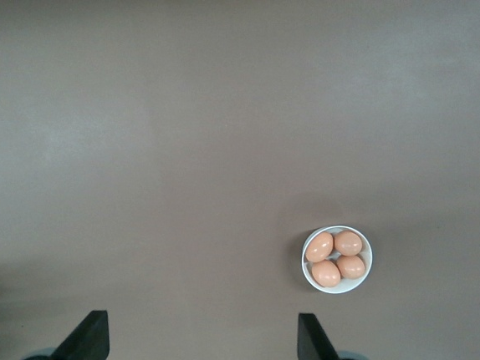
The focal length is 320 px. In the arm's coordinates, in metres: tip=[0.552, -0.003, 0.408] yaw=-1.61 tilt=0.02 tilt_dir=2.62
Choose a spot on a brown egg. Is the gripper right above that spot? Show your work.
Brown egg: pixel (319, 250)
Going straight down, the gripper lands at: (220, 204)
Error right in the picture ≈ 0.164 m
Error up in the picture ≈ -0.074 m
Picture right, in the arm's axes = (cos(yaw), sin(yaw)) = (cos(-1.61), sin(-1.61)) = (-0.039, -0.999)
Picture up, in the arm's axes = (-sin(yaw), cos(yaw)) = (0.999, -0.039)
Move = error right × picture right + error up × picture up = 0.164 × (-0.039, -0.999) + (-0.074) × (0.999, -0.039) = (-0.080, -0.161) m
New position = tip + move = (0.552, -0.003) + (-0.080, -0.161) = (0.472, -0.164) m
Length of the move = √((-0.080)² + (-0.161)²) = 0.180 m
Lined up (within 0.02 m)? 0.180 ≥ 0.02, so no
